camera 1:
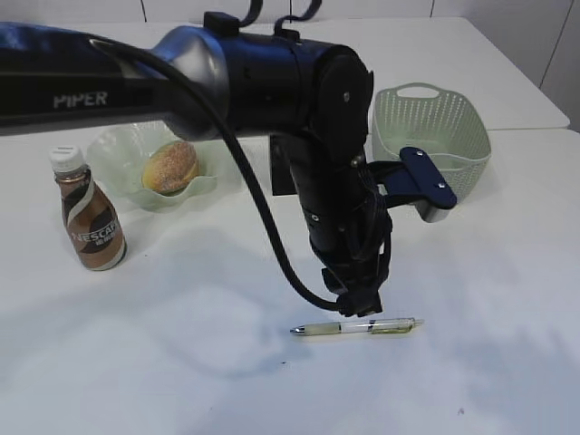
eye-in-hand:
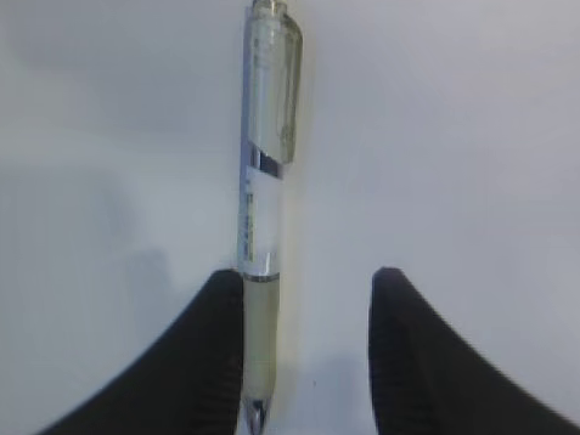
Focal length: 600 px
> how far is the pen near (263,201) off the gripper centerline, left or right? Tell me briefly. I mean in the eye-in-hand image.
1.3 cm to the left, more or less.
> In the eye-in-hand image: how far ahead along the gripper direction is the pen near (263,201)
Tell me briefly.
The pen near (263,201): 6.5 cm.
